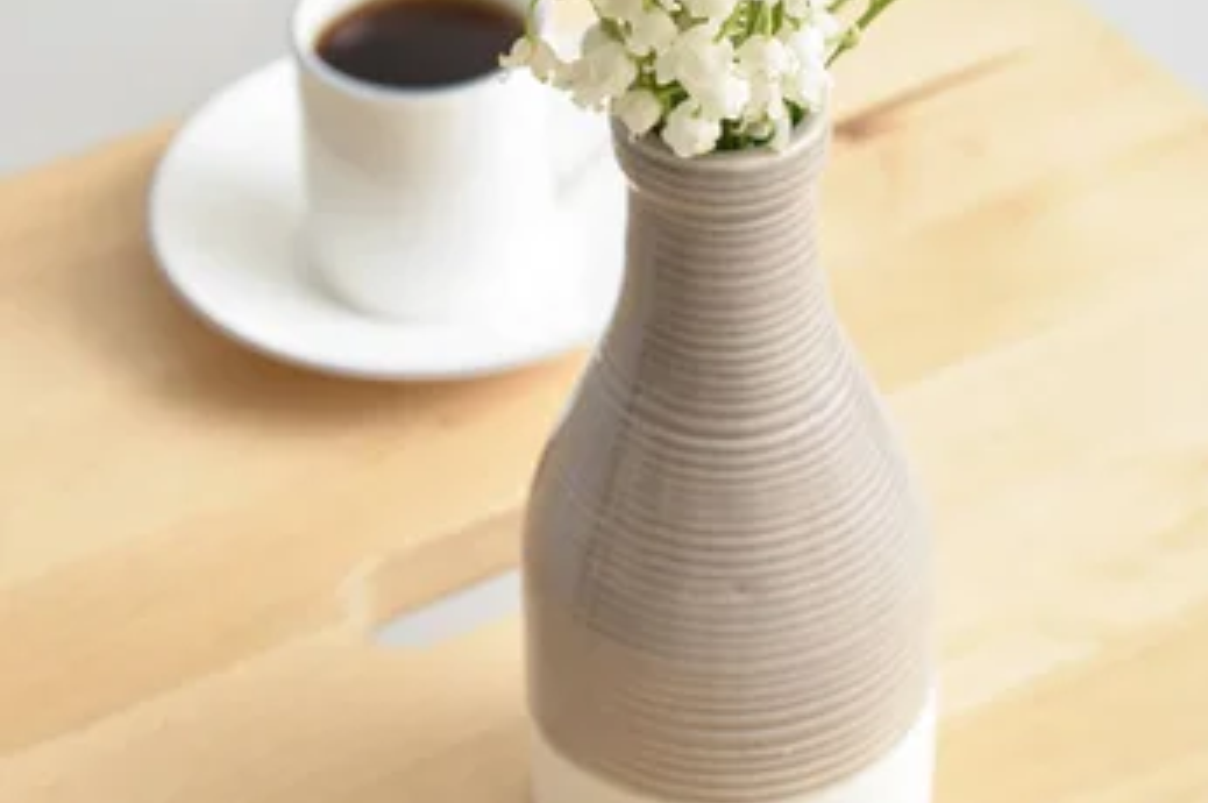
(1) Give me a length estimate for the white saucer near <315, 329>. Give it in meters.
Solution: 0.12
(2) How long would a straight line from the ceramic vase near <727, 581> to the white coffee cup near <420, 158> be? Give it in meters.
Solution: 0.22
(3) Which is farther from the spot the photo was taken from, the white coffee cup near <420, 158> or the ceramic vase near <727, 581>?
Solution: white coffee cup
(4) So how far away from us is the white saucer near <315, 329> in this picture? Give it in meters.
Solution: 1.24
